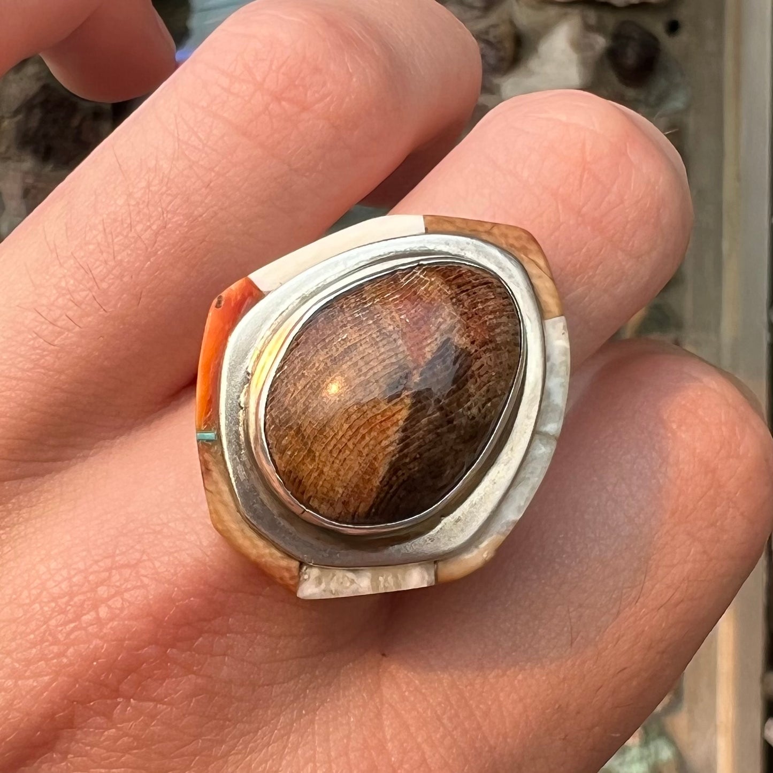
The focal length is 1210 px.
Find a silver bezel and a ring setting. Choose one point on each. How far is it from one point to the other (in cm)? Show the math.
Silver bezel: pixel (263, 361), depth ≈ 10.3 cm
Ring setting: pixel (382, 404), depth ≈ 9.8 cm
Gap in the image plane ≈ 1.1 cm
Depth gap = 10.3 − 9.8 = 0.5 cm
Total distance = √(gap in the image plane² + depth gap²) = √(1.1² + 0.5²) = 1.2 cm
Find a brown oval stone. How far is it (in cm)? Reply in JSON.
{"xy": [392, 393], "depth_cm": 9.8}
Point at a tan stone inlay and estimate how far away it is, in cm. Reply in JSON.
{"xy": [512, 246], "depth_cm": 10.5}
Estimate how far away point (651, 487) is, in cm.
12.1
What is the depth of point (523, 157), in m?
0.12
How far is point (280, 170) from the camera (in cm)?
12.1
